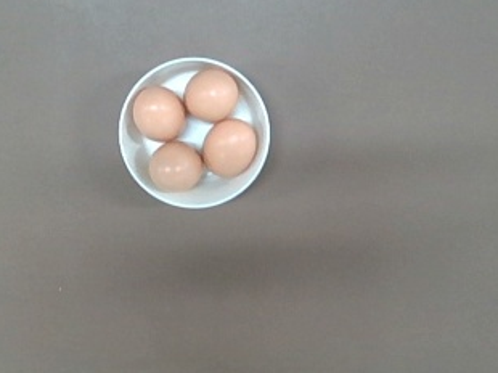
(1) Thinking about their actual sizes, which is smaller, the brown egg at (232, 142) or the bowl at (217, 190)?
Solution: the brown egg
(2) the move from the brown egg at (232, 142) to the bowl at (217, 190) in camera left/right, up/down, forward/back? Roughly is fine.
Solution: 1 centimetre to the left, then 4 centimetres down, then 3 centimetres forward
